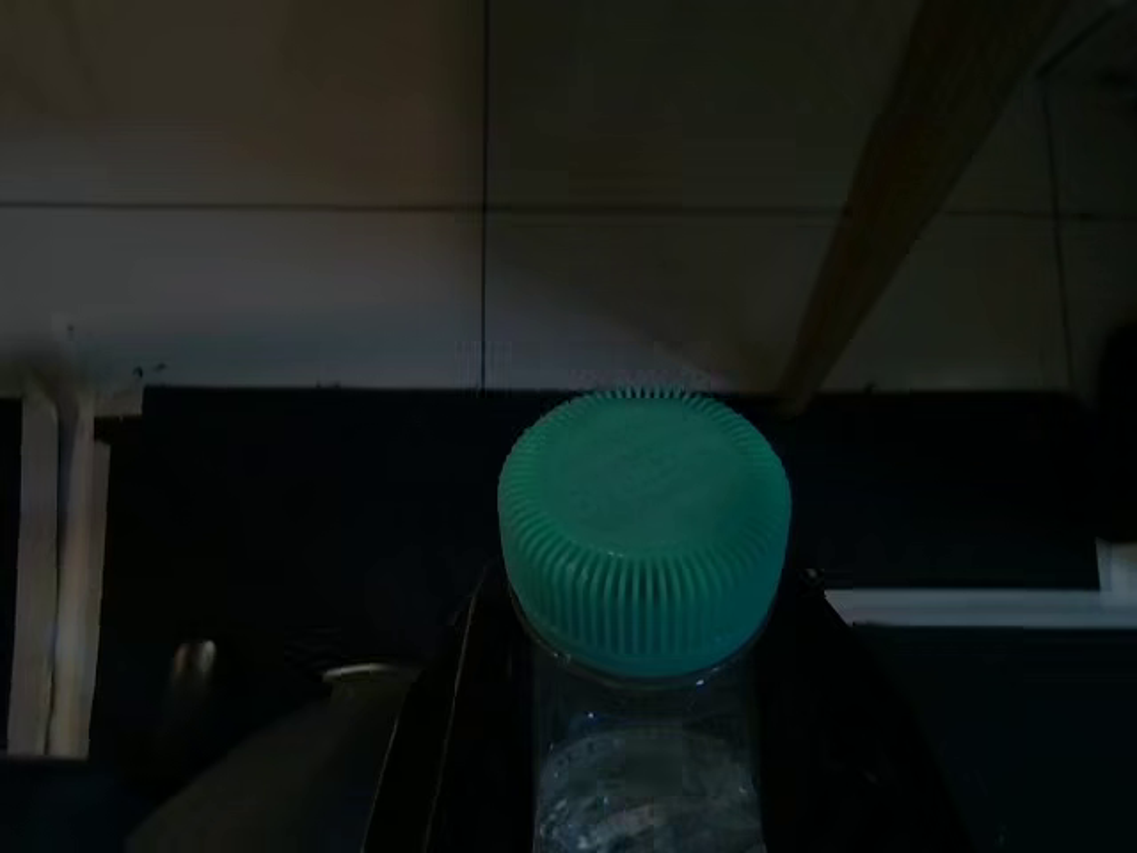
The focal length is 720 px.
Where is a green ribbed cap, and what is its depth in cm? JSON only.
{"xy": [645, 498], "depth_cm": 6.4}
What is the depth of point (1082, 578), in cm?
60.5
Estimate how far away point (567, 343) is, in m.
0.649
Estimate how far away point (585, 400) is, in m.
0.075
